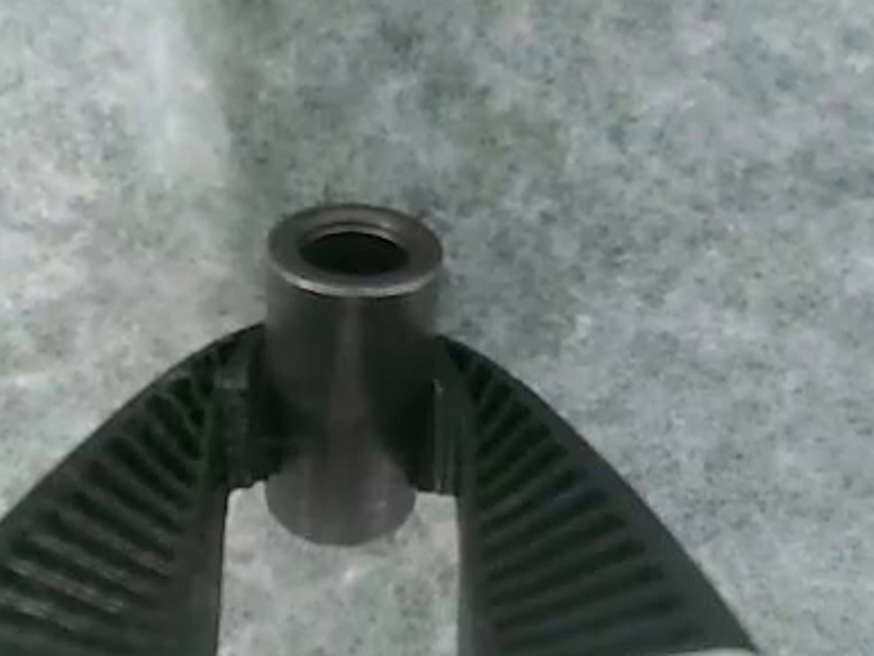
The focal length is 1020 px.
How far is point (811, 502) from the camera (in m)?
0.136
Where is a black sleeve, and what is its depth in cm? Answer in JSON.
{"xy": [346, 337], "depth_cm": 10.6}
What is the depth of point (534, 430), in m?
0.108
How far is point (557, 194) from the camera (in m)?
0.126
